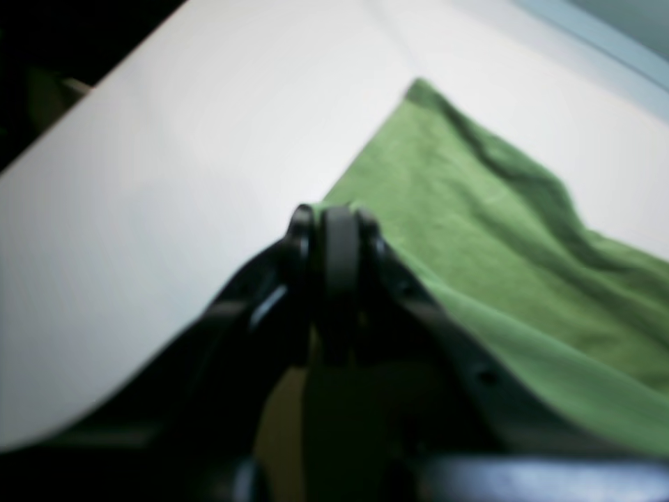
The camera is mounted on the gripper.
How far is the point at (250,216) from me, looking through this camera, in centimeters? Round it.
31 cm
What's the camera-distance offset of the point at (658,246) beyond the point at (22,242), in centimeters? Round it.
12 cm
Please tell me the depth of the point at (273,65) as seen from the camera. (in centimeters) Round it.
38 cm
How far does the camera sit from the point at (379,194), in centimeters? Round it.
34 cm
